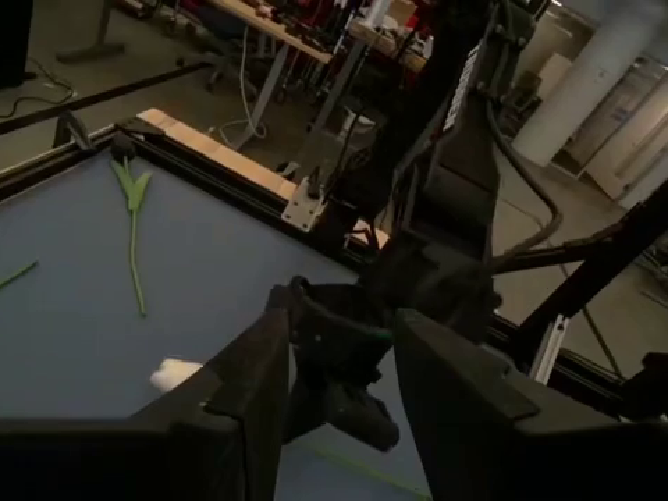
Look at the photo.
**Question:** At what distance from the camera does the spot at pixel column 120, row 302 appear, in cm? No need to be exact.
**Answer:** 46cm

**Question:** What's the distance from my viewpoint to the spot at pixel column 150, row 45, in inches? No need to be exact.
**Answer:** 139in

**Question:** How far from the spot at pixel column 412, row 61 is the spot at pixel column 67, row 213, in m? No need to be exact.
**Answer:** 2.25m

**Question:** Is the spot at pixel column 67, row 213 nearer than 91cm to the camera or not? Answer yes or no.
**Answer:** yes

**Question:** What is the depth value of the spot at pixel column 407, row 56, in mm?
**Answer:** 2425mm

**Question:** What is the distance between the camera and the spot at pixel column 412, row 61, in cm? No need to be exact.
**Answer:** 242cm

